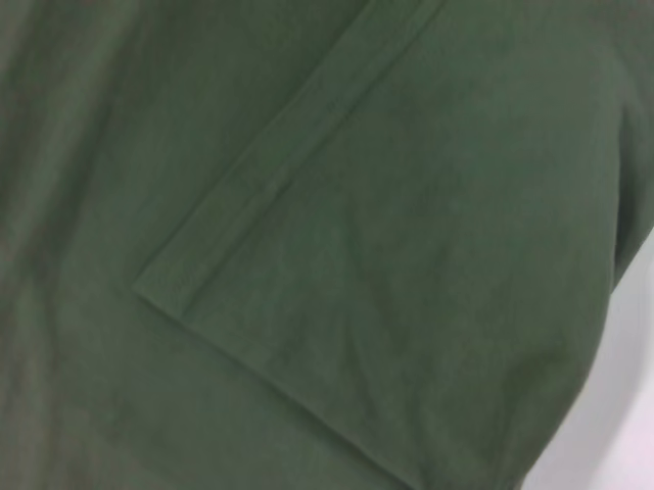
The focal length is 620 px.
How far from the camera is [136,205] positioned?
0.221m

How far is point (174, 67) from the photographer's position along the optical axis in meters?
0.225

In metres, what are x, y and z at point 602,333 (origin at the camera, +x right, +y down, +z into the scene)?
(0.086, 0.028, 0.200)

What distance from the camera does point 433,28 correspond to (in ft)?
0.715

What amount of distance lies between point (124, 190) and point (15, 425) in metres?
0.089

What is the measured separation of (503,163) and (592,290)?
5.0cm

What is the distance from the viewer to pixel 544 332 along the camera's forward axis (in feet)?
0.656

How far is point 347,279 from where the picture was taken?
21.1 cm

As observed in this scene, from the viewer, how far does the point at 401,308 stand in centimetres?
20.6

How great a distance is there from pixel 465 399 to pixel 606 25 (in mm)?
135

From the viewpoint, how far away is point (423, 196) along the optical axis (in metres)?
0.211

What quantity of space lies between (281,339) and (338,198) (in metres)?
0.052

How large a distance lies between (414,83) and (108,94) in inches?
4.33

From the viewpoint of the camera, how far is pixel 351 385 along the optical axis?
20.5 cm

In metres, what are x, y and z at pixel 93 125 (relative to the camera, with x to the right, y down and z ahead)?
(-0.086, -0.044, 0.225)

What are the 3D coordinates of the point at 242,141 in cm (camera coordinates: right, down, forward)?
(-3.2, -3.7, 22.0)

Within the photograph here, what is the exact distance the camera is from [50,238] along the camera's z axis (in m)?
0.223

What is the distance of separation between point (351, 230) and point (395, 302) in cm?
2.9
